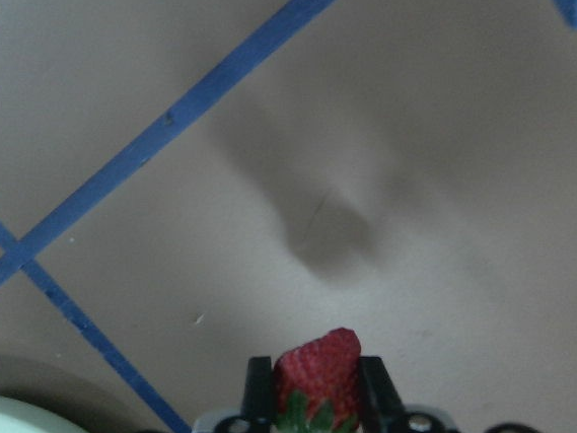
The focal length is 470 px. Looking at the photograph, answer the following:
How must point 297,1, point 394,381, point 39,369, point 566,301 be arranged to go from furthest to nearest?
point 39,369, point 394,381, point 566,301, point 297,1

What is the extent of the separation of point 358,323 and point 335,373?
0.061 metres

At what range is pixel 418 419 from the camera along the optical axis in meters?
0.114

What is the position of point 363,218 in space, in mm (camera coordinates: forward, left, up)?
(188, -30, -1)

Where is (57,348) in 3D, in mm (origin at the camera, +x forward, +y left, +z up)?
(228, 113, -65)

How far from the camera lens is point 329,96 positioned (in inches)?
6.91

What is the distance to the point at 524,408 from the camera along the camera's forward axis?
206 millimetres

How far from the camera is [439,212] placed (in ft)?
0.602

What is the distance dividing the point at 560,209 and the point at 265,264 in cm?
11.6

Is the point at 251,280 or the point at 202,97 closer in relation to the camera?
the point at 202,97

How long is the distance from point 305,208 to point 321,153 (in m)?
0.023

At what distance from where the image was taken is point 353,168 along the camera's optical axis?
0.599 ft

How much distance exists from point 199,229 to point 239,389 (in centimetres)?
8.1

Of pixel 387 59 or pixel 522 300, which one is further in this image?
pixel 522 300

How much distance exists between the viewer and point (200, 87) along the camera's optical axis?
0.180 m

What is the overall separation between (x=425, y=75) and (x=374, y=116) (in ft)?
0.073

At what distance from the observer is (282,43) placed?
17.2 centimetres

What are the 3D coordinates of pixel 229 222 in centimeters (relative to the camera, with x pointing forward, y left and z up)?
(19.6, 2.5, -0.3)

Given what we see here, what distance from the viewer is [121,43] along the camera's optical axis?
17.9 centimetres

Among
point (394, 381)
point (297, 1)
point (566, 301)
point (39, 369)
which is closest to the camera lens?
point (297, 1)

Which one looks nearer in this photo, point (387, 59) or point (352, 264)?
point (387, 59)

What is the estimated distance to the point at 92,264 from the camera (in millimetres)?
211

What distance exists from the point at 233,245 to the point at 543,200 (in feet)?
0.399
